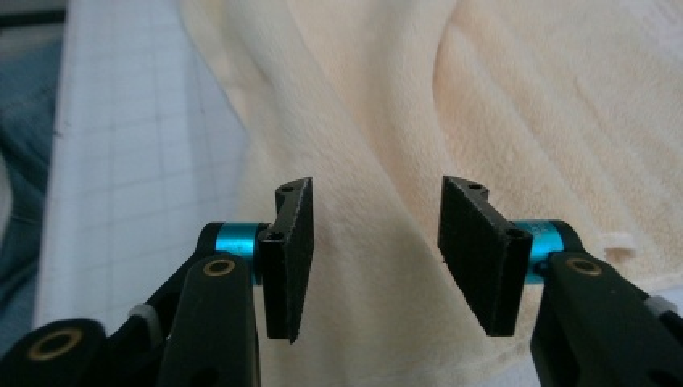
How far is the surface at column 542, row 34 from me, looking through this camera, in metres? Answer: I'd estimate 0.244 m.
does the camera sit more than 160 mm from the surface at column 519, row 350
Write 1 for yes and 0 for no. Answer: 0
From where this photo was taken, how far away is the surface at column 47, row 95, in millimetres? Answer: 298 mm from the camera.
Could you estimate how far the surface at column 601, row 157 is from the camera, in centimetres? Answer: I'd say 19.0 cm.
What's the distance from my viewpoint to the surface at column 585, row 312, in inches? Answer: Roughly 2.1 in from the viewpoint.
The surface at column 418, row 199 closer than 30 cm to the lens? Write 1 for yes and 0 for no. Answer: 1
